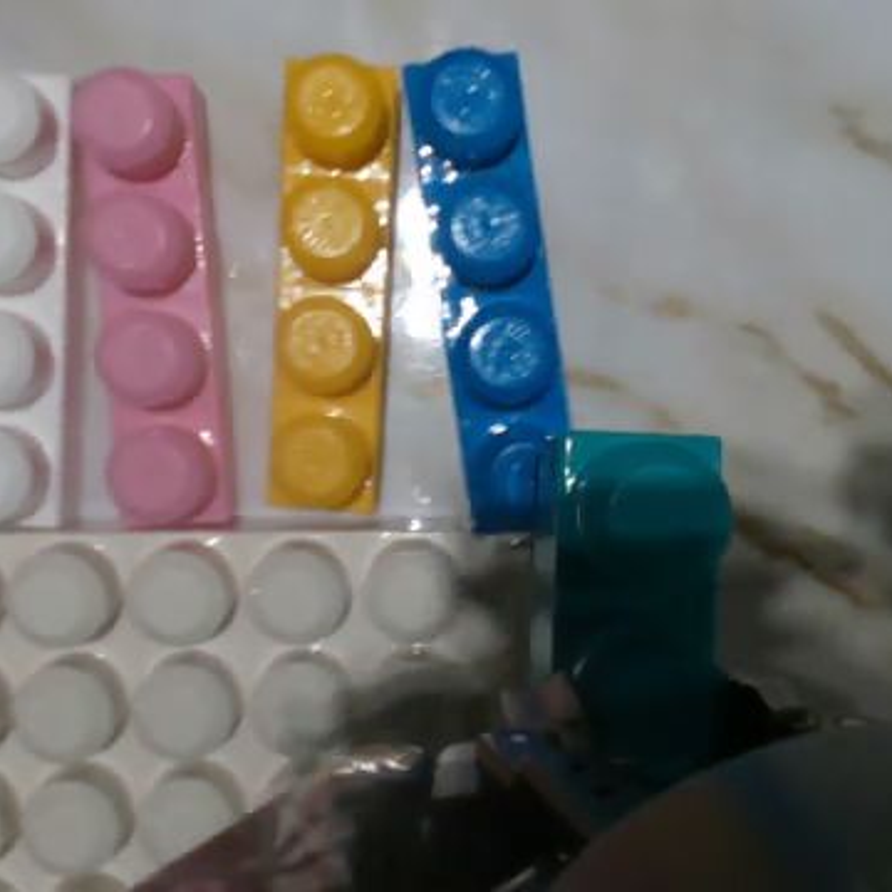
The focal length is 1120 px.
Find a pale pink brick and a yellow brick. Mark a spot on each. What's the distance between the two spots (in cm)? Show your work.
Pale pink brick: pixel (147, 303), depth ≈ 31.3 cm
Yellow brick: pixel (328, 281), depth ≈ 30.9 cm
Gap across the image ≈ 5.1 cm
Depth gap = 31.3 − 30.9 = 0.4 cm
Straight-line distance = √(gap across the image² + depth gap²) = √(5.1² + 0.4²) = 5.1 cm
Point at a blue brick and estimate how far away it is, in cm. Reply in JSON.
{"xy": [484, 283], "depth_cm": 29.0}
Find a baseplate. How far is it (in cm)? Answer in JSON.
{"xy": [11, 719], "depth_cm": 31.2}
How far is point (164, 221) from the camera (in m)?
0.297
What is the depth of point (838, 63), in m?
0.334
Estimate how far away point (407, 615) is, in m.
0.306
